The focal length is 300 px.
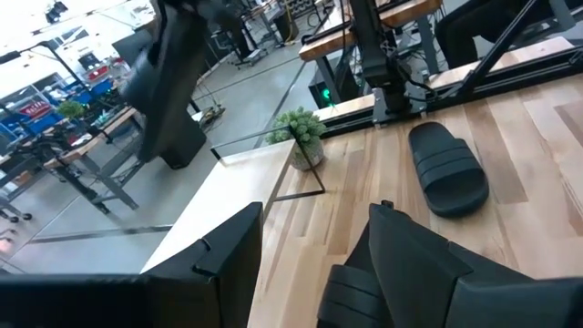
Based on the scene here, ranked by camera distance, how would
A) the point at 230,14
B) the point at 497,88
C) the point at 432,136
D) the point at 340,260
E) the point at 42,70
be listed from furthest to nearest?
the point at 42,70
the point at 497,88
the point at 432,136
the point at 340,260
the point at 230,14

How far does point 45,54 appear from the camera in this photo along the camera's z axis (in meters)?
3.666

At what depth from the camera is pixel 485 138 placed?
22.05 inches

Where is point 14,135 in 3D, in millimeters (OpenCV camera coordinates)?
(-3191, -356, 3332)

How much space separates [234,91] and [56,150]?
2.786 m

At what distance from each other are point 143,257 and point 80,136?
5.729 ft

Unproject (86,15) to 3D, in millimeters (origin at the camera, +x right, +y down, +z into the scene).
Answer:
(-2852, -2079, 4025)

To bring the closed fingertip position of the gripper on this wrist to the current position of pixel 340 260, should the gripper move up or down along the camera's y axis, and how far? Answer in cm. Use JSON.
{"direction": "down", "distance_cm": 14.1}

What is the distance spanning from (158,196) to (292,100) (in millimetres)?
1924

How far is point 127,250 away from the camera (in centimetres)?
264.8

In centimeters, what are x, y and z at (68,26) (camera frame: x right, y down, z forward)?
(-298.7, -185.6, 387.5)

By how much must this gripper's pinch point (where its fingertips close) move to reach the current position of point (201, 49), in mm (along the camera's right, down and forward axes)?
(-135, -178, 290)

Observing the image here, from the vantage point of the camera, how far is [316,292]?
47.7 cm

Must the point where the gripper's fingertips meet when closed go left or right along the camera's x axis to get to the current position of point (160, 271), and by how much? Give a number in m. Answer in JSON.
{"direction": "left", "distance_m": 0.037}

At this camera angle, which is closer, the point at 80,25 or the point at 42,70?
the point at 42,70

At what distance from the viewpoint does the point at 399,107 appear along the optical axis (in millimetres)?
727

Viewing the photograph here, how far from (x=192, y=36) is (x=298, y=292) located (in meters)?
0.418

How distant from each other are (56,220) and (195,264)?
5293 millimetres

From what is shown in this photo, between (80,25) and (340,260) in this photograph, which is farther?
(80,25)

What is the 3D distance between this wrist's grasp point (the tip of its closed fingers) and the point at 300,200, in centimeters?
57.3

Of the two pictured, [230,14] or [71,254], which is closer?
[230,14]

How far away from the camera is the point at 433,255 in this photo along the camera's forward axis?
0.066 m

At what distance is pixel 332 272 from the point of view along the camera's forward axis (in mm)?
410

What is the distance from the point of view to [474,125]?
60.4 centimetres

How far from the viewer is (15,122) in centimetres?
333.2

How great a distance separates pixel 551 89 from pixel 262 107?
11.586 ft

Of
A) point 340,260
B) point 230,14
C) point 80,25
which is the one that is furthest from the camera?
point 80,25
